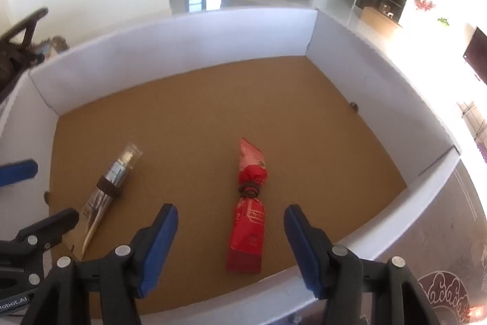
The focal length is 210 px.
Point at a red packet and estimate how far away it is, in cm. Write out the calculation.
Pixel: (248, 213)
Edge pixels: (236, 205), (264, 208)
Size in pixels = sqrt((264 - 236)**2 + (208 - 205)**2) = 28 px
Real size ~ 2.6 cm
Depth = focal length * real size / size in pixels = 210 * 2.6 / 28 = 19.5 cm
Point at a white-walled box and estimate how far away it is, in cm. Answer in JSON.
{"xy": [170, 40], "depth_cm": 25.4}
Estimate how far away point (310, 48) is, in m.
0.342
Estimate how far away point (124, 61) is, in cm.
25.1
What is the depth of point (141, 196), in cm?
21.0
